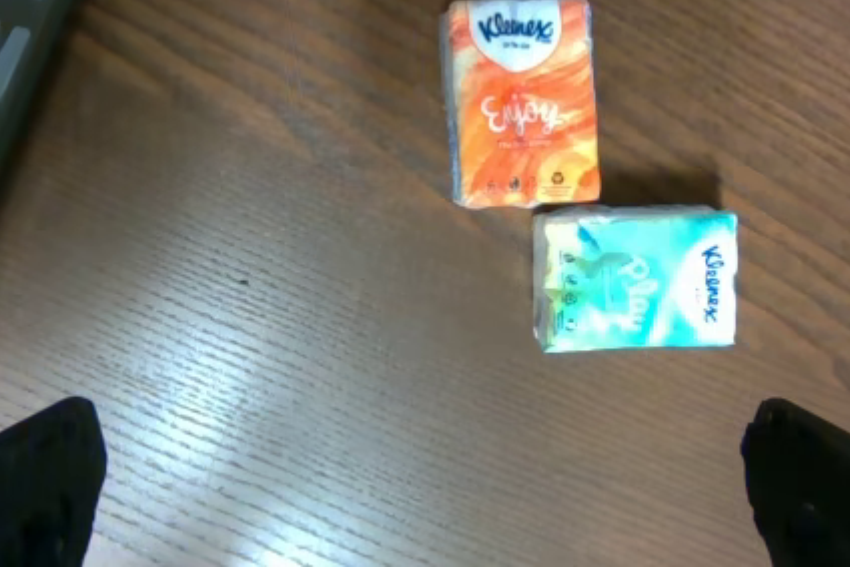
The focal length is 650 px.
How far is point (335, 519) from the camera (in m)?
0.27
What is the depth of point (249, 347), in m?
0.26
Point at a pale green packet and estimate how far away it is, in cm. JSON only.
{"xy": [634, 265], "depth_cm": 23.7}
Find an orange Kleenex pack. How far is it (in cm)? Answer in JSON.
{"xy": [518, 33], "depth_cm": 22.9}
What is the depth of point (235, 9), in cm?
24.7
